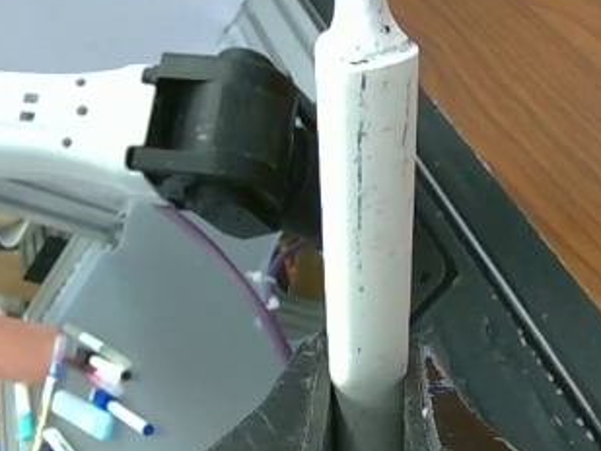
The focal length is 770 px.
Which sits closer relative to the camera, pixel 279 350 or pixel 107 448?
pixel 279 350

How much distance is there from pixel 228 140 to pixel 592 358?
0.668ft

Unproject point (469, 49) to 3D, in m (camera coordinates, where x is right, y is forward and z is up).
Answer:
(0.103, 0.463, 0.107)

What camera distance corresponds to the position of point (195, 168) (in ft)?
1.252

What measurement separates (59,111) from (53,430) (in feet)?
1.410

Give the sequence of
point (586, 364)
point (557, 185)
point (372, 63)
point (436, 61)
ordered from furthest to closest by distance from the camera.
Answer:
1. point (436, 61)
2. point (557, 185)
3. point (586, 364)
4. point (372, 63)

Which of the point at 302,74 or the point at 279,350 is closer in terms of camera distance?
the point at 279,350

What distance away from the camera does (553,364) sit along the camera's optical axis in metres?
0.352

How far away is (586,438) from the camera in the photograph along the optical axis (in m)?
0.326

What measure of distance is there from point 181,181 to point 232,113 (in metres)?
0.043

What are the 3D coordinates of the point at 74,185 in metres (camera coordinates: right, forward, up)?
(-0.216, 0.767, 0.038)

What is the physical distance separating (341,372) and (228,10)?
25.16 inches

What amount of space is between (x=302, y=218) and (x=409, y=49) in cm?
35.3

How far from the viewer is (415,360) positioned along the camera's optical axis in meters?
0.125

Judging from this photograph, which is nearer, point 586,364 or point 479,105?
point 586,364

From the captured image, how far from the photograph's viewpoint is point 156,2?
2.258 ft

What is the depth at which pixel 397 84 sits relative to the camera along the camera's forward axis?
0.091m

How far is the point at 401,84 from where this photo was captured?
0.299 feet

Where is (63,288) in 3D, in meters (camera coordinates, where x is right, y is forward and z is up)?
(-0.253, 0.849, -0.069)

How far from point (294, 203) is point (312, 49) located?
210 millimetres

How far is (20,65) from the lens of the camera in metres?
0.689

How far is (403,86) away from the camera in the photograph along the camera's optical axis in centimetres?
9.2

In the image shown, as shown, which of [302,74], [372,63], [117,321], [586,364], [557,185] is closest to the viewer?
[372,63]
